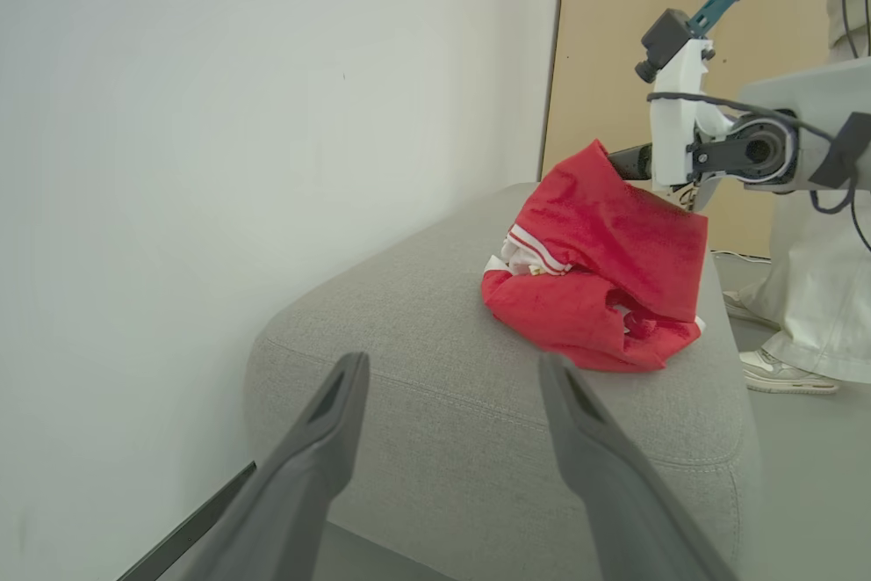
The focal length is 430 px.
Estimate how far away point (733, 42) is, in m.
1.37
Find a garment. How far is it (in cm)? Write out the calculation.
Location: (593, 279)
Edges: (521, 211), (697, 337)
Apparent size = √((697 − 521)² + (337 − 211)²) = 216 px
True size ≈ 20.6 cm
Distance from the camera = focal length × true size / apparent size = 430 × 20.6 / 216 = 41.0 cm
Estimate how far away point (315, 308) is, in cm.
52.4
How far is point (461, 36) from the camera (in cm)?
94.0
